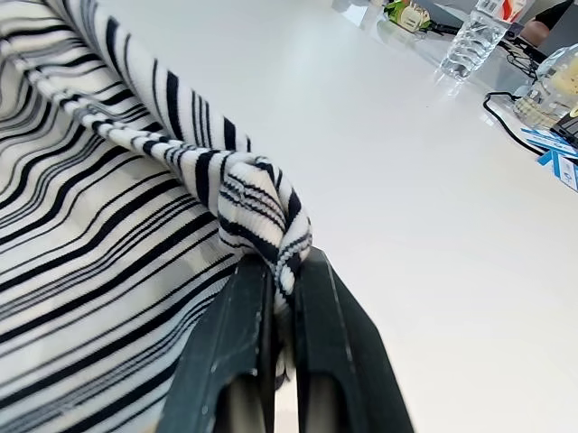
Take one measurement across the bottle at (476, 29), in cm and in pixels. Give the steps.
Actual size ~ 6.8 cm
Opposite edges: (465, 21), (496, 44)
Size in the image = sqrt((496 - 465)**2 + (44 - 21)**2) = 39 px
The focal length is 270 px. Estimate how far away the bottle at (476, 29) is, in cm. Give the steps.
Depth = focal length * actual size / size in the image = 270 * 6.8 / 39 = 47.1 cm
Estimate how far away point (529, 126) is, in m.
0.494
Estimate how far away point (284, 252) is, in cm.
7.0
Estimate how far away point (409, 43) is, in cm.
61.1
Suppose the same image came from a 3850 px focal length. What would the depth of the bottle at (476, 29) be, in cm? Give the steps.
Depth = focal length * actual size / size in the image = 3850 * 6.8 / 39 = 671.3 cm
